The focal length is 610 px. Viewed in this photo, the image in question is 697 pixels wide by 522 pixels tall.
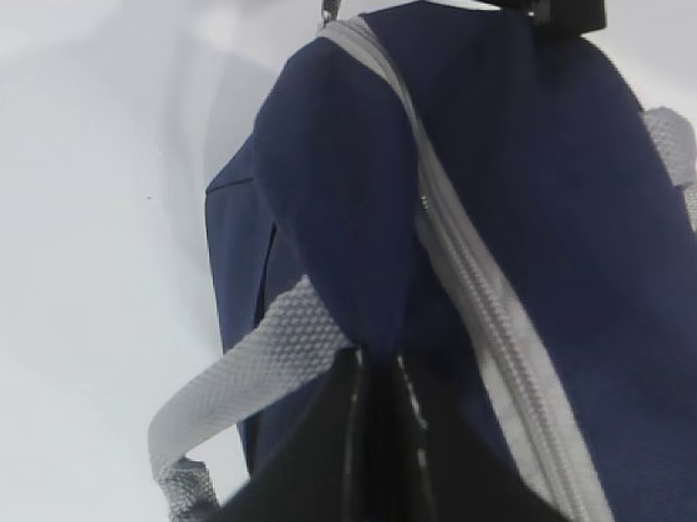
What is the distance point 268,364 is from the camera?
0.117 metres

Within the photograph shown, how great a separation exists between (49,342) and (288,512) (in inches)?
11.73

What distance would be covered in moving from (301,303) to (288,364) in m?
0.012

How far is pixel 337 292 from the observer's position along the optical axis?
0.113 metres

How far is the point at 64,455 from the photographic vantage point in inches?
12.77

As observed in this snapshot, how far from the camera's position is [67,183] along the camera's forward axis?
0.329m

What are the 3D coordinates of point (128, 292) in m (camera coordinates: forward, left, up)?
(0.332, 0.116, -0.017)

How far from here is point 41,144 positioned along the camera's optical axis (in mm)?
325

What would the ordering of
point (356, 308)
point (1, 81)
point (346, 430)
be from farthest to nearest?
point (1, 81) → point (356, 308) → point (346, 430)

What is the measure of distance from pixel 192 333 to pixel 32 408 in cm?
8.6

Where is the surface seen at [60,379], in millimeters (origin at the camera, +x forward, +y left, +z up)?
(326, 148, -61)

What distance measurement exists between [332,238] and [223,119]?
236 mm

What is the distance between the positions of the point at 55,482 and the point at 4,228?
0.438 ft

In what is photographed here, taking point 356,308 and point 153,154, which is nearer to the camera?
point 356,308

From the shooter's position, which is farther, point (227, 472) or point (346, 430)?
point (227, 472)

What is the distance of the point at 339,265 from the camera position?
0.114 m

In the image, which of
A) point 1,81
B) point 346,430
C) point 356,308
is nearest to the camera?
point 346,430

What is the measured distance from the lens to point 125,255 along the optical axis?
33.3 centimetres

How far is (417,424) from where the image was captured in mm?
92

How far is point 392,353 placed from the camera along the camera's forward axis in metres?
0.112

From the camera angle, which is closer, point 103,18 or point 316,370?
point 316,370

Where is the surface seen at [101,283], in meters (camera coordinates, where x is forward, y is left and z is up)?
(0.331, 0.130, -0.012)

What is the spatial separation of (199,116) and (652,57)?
27.7 cm
